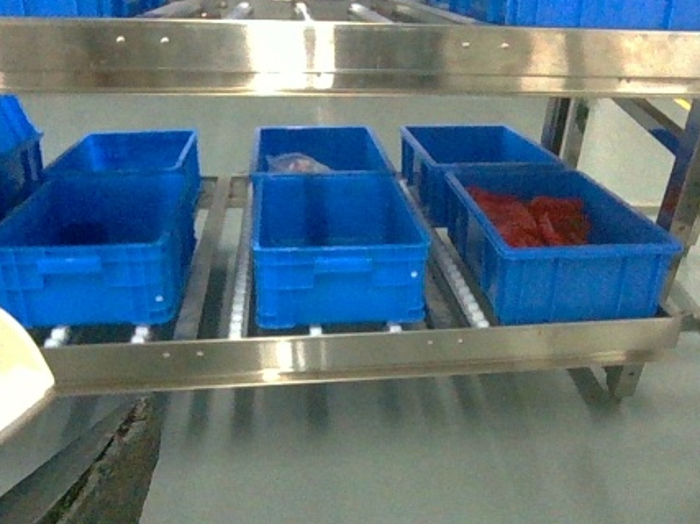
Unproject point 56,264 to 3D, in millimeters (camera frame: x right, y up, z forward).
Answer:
(-508, -3, 1150)

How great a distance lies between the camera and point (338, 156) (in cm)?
195.0

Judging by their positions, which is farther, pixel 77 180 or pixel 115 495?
pixel 77 180

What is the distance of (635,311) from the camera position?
1280 mm

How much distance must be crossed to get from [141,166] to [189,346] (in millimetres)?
913

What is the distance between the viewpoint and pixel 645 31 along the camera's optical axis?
96.1cm

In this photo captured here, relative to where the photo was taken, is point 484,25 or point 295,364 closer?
point 484,25

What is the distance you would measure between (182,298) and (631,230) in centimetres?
93.4

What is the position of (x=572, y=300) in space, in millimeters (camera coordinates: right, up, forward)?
(430, -74, 1253)

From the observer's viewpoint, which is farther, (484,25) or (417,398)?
(417,398)

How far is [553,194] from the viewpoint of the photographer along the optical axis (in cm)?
163.7

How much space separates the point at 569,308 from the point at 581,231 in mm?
316

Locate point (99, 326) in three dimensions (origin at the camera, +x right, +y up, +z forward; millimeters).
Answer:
(-465, -120, 1238)

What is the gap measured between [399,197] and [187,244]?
474mm

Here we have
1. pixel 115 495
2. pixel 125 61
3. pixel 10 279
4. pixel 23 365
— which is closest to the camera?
pixel 115 495

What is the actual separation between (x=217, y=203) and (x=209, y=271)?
43.1 centimetres

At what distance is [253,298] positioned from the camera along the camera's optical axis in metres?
1.421

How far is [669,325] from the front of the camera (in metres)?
1.274

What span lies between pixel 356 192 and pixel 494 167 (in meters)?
0.355

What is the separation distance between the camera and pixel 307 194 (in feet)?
5.133

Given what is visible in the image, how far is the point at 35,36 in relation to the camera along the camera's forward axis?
33.09 inches

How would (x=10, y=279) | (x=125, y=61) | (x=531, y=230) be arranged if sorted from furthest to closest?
(x=531, y=230), (x=10, y=279), (x=125, y=61)

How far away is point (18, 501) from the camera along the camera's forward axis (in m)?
0.080
